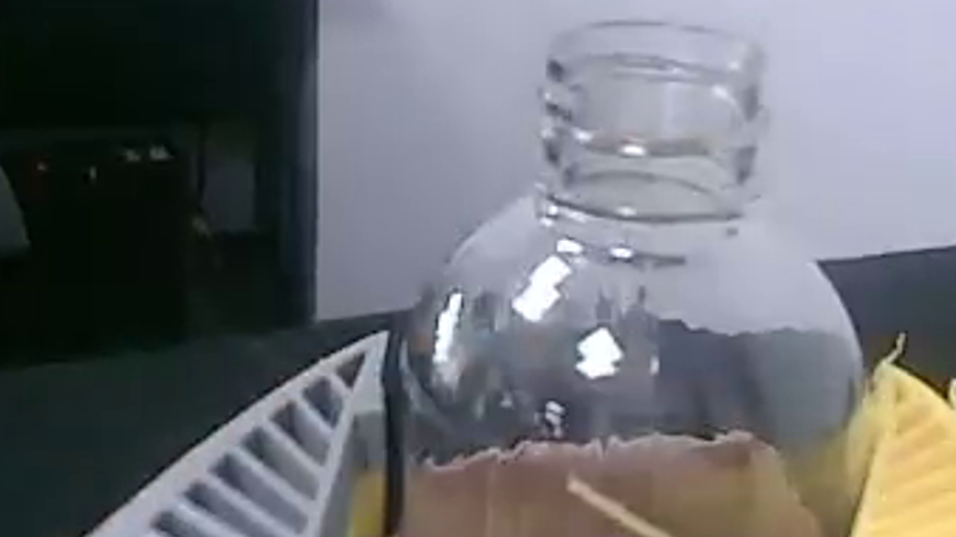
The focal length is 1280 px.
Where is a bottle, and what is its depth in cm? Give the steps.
Position in the image: (626, 340)
Edge pixels: (405, 424), (857, 428)
Size in pixels = √((857 − 405)² + (428 − 424)²) = 452 px
Physical size ≈ 4.0 cm
Distance = focal length × physical size / size in pixels = 1280 × 4.0 / 452 = 11.3 cm
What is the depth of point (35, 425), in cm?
41.1
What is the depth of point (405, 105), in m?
2.083
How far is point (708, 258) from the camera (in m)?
0.111
